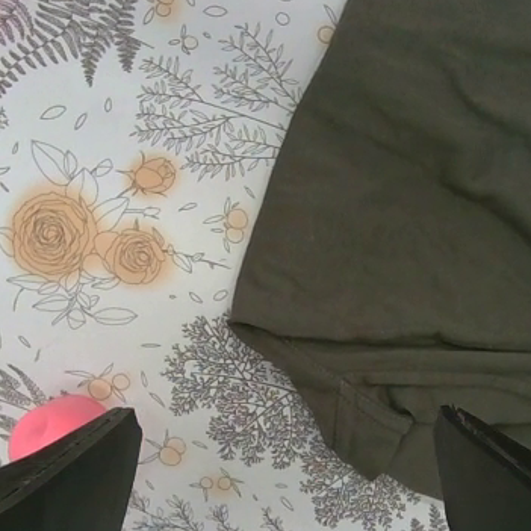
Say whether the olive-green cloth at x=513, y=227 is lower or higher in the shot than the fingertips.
In the shot, the olive-green cloth at x=513, y=227 appears higher than the fingertips.

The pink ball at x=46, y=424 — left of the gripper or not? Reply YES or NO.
YES

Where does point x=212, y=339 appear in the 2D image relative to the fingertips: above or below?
Point x=212, y=339 appears above the fingertips in the 2D image.

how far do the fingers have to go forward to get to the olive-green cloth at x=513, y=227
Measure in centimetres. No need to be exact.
About 13 cm.

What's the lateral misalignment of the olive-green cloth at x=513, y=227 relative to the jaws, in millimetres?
Should be 102 mm right.

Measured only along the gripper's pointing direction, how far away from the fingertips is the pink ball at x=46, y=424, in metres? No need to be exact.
About 0.06 m, forward only.

